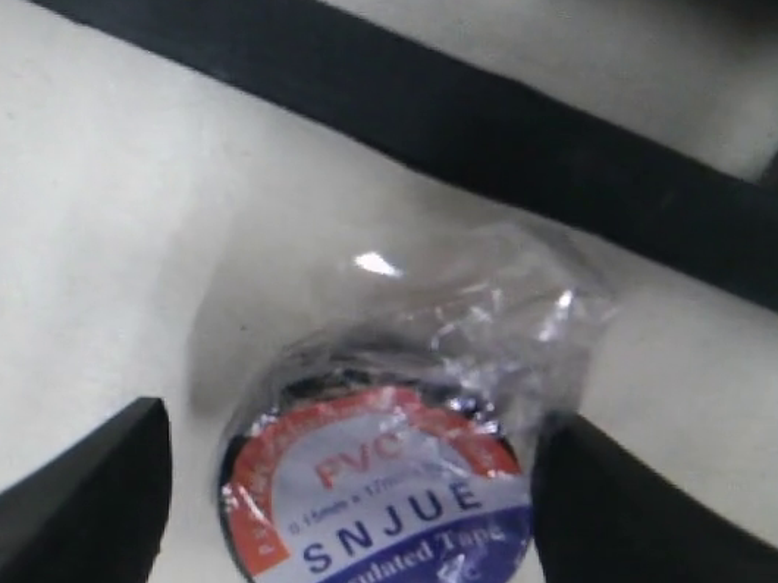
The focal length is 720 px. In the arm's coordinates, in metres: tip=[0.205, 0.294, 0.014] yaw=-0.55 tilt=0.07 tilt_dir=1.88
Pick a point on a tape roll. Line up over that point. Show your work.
Tape roll: pixel (380, 516)
Spot straight below the gripper: (343, 480)
Gap right in the image ≈ 0.006 m
Gap up in the image ≈ -0.007 m
Image right, in the arm's axes = (cos(yaw), sin(yaw)) = (cos(-0.55), sin(-0.55)) = (0.853, -0.523)
Image up, in the arm's axes = (-sin(yaw), cos(yaw)) = (0.523, 0.853)
Move = gap right · image right + gap up · image up = 0.006 · (0.853, -0.523) + (-0.007) · (0.523, 0.853) = (0.001, -0.009) m
Target = tip + move = (0.205, 0.294) + (0.001, -0.009) = (0.206, 0.285) m
Distance to move = √(0.001² + (-0.009)²) = 0.009 m
Lined up before the move (within 0.02 m)? 0.009 < 0.02, so yes
